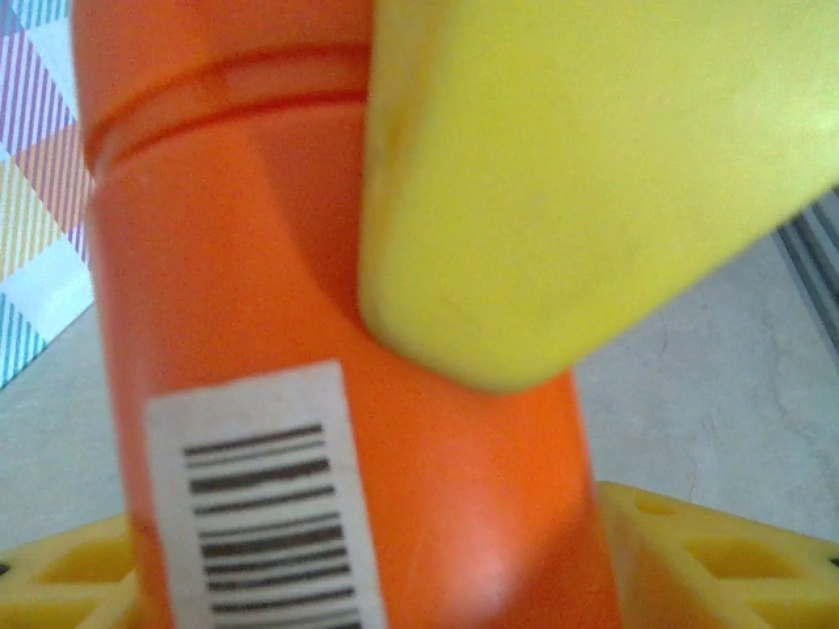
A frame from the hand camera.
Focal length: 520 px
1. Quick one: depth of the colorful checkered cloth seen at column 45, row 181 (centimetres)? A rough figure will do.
52 cm
